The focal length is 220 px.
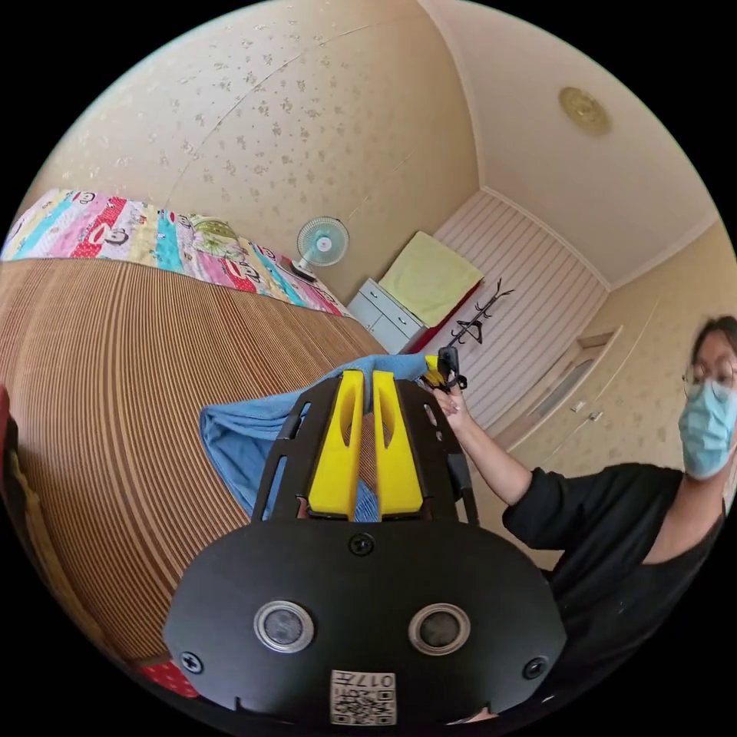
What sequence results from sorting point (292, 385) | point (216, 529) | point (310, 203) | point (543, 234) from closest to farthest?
1. point (216, 529)
2. point (292, 385)
3. point (310, 203)
4. point (543, 234)

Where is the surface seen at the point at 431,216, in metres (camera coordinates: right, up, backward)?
(0.815, 2.175, -2.399)

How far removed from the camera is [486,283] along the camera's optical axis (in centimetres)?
249.4

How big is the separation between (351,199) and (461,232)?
1.79 m

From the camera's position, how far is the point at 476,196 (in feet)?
7.66

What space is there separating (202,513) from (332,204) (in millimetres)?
2176

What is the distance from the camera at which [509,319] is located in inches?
96.19

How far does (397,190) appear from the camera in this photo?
178.3 cm

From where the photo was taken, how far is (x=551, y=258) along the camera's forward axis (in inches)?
80.16

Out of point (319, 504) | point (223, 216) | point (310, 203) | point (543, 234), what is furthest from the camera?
point (543, 234)

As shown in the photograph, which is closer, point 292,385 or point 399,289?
point 292,385

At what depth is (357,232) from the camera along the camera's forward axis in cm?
198.6

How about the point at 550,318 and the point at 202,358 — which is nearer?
the point at 202,358

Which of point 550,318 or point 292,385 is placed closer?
point 292,385

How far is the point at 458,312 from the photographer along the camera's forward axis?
8.868 feet

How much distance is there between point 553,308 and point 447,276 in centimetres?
149.1

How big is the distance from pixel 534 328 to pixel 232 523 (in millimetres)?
3241

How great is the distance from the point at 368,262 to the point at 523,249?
2146 millimetres

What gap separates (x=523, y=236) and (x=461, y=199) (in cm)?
104.0

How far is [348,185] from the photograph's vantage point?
1.45 m

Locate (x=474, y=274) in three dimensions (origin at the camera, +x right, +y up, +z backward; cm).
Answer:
(126.2, 125.7, -230.5)

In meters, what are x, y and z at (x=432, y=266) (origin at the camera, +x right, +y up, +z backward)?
(0.778, 1.422, -2.497)

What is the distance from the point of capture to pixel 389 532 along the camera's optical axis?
1.91 inches
